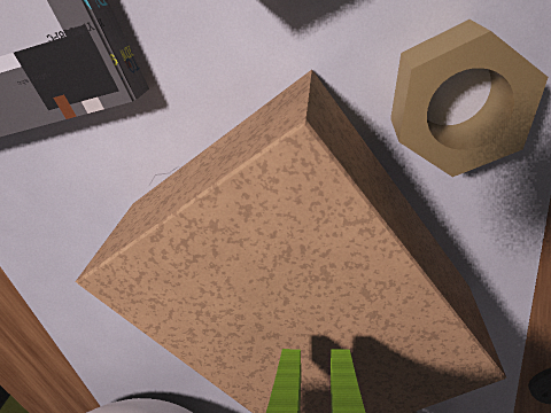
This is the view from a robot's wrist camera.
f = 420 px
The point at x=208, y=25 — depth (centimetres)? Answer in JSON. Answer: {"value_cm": 13.5}
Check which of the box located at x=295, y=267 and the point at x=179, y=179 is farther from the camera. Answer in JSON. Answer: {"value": "point at x=179, y=179"}
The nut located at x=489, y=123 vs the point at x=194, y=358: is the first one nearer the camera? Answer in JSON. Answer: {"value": true}
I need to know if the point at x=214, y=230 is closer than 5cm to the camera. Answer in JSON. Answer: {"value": false}
